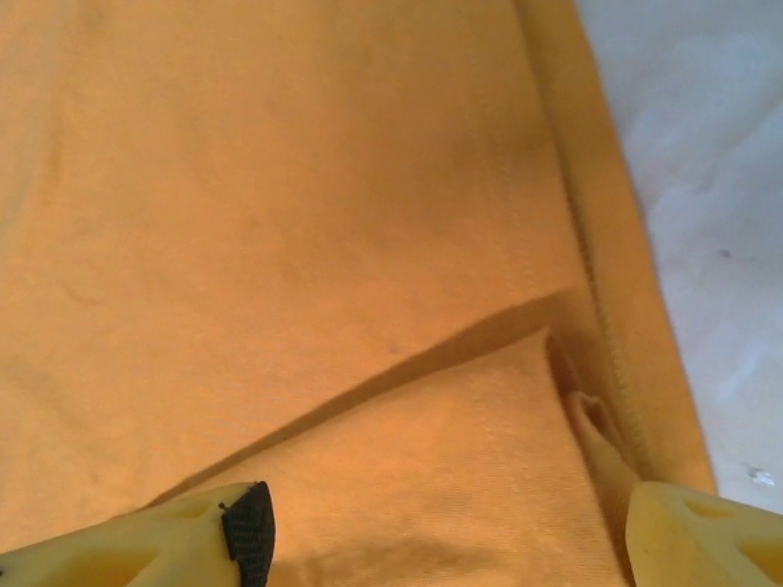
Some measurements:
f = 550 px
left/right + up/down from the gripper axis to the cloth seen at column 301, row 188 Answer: left 4.8 centimetres and up 2.8 centimetres
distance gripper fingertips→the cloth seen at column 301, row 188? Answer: 12.4 centimetres
